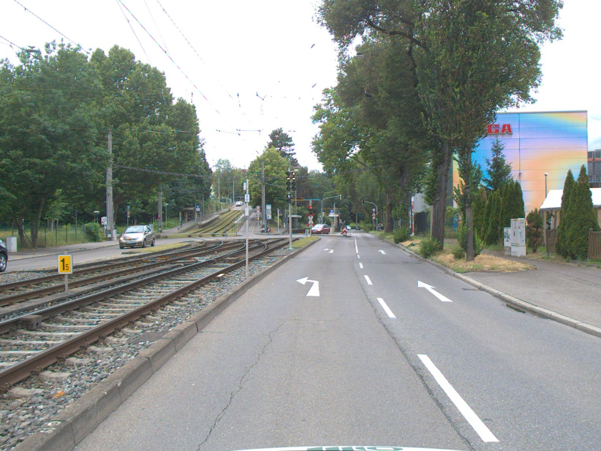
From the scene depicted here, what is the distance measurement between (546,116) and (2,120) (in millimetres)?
51191

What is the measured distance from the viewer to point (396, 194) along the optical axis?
5434 centimetres

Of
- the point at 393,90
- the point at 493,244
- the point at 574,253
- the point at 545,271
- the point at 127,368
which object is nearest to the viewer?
the point at 127,368

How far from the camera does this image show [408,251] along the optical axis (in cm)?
3596

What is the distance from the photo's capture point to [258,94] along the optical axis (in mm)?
30273

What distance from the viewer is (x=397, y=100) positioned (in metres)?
28.8

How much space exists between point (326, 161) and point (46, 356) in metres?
60.3

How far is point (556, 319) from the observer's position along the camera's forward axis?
10873 mm

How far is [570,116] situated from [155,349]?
65.8m

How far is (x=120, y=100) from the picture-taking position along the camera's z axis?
74.7 meters

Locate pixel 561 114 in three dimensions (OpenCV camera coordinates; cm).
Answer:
(2792, -1129, 6378)

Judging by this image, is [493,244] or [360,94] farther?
[360,94]

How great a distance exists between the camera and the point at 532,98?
28930 millimetres

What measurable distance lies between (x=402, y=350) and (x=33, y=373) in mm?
4270

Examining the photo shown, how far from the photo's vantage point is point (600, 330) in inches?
363

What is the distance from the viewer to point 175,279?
1847 cm

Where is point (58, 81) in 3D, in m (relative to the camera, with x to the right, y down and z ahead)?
(-16.96, -9.62, 43.24)

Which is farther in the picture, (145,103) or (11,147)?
(145,103)

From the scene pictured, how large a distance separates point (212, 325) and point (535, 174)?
61.2m

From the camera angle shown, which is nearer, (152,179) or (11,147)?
(11,147)

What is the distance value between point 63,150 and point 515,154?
4512cm

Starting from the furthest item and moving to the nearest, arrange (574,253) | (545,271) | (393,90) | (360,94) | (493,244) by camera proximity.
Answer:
(360,94), (493,244), (393,90), (574,253), (545,271)

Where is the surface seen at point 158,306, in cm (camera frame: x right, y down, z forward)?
(-262, 143, 1134)
